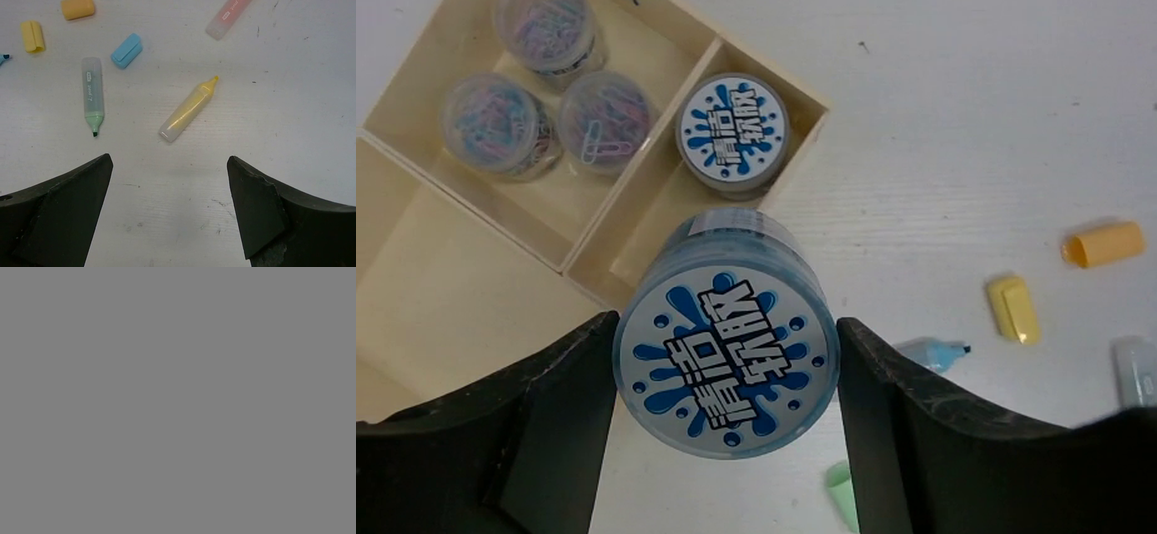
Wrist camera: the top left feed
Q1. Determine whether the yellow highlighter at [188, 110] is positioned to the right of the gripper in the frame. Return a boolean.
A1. True

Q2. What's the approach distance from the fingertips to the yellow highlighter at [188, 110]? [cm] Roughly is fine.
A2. 12 cm.

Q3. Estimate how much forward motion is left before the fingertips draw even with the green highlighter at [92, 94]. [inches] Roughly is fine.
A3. 5 in.

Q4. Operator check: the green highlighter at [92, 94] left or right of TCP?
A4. Left.

